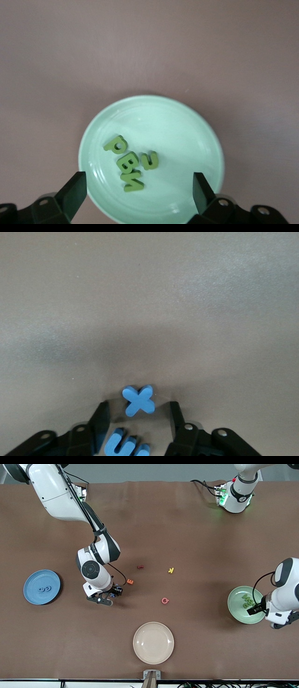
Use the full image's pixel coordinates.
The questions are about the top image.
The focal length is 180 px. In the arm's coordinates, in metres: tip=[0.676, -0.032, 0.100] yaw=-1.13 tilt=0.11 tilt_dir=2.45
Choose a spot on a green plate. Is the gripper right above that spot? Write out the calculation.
Green plate: at (196, 130)
Going straight down, the gripper lands at: (150, 147)
Offset right in the image: about 0.064 m
Offset up in the image: about 0.027 m
Image right, in the arm's axes = (cos(yaw), sin(yaw)) = (cos(-1.13), sin(-1.13)) = (0.427, -0.904)
Image up, in the arm's axes = (-sin(yaw), cos(yaw)) = (0.904, 0.427)
Move = offset right * image right + offset up * image up = 0.064 * (0.427, -0.904) + 0.027 * (0.904, 0.427) = (0.052, -0.046) m
New position = tip + move = (0.676, -0.032) + (0.052, -0.046) = (0.728, -0.078) m
Distance to move = sqrt(0.052^2 + (-0.046)^2) = 0.069 m
Lined up (within 0.02 m)? 0.069 >= 0.02, so no
